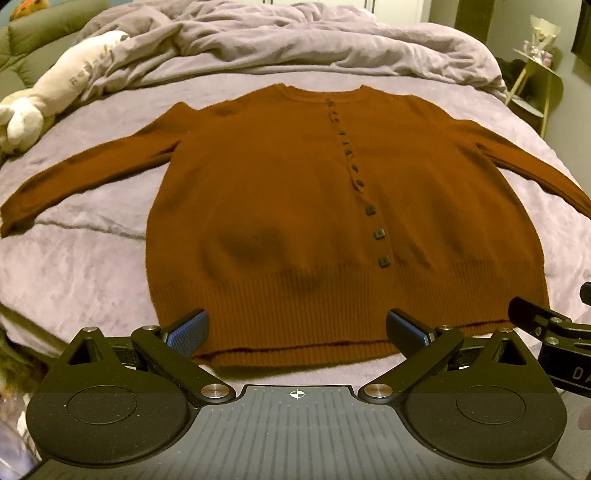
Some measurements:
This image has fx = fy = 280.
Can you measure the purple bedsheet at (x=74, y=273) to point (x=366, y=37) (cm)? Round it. Around 87 centimeters, point to point.
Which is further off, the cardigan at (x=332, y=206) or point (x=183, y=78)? point (x=183, y=78)
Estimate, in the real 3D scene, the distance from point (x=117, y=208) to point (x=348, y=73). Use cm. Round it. Around 65 centimeters.
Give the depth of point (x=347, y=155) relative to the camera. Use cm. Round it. Close to 35 centimeters.
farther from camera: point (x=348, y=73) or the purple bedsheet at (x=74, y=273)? Point (x=348, y=73).
